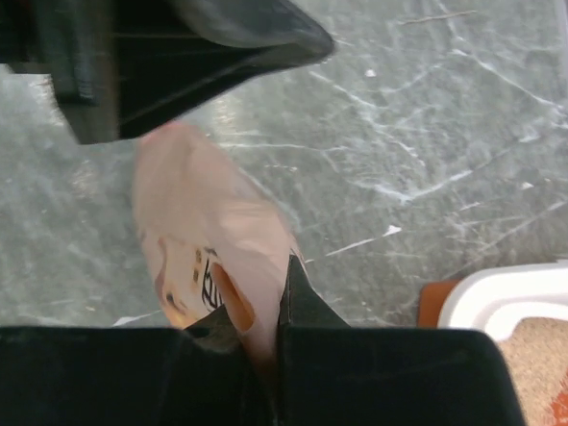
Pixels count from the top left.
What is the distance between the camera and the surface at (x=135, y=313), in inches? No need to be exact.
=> ~15in
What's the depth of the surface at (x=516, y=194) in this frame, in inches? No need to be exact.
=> ~18in
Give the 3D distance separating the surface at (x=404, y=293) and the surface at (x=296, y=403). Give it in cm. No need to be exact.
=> ~44cm
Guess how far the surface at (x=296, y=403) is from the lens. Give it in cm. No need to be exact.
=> ~3cm
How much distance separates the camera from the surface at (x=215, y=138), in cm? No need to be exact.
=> ~38cm
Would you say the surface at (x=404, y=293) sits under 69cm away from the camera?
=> yes
